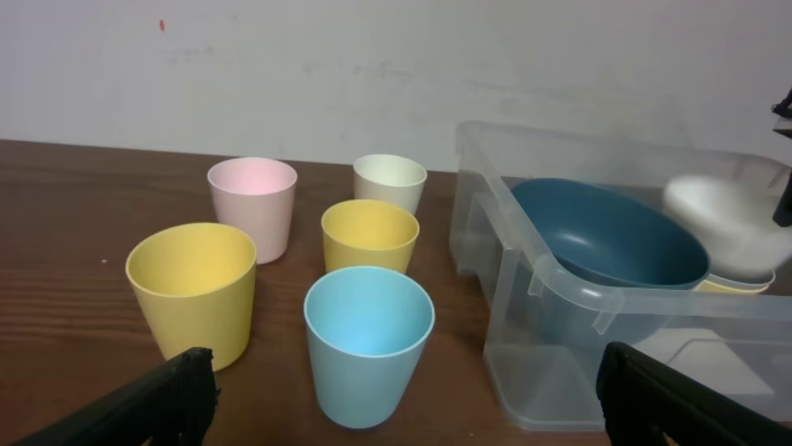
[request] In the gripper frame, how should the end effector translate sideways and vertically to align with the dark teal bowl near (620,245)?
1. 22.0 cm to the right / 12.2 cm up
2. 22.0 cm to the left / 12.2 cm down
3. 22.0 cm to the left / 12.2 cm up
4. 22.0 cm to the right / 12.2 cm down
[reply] 4
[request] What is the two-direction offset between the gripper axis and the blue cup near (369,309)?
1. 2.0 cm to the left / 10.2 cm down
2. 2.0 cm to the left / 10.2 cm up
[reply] 1
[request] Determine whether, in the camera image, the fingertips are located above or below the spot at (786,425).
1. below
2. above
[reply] 2
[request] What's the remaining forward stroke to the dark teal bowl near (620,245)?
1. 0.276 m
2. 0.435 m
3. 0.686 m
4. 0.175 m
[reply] 1
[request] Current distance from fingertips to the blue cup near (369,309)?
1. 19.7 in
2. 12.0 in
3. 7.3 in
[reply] 3
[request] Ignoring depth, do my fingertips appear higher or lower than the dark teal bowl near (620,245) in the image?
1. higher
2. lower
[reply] 2
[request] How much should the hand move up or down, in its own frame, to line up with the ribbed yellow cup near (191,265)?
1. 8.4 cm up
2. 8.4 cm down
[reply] 2
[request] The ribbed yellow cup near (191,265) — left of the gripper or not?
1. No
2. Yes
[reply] 2
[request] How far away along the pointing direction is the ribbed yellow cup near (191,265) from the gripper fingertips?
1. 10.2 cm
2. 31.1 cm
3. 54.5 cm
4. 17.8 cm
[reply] 4
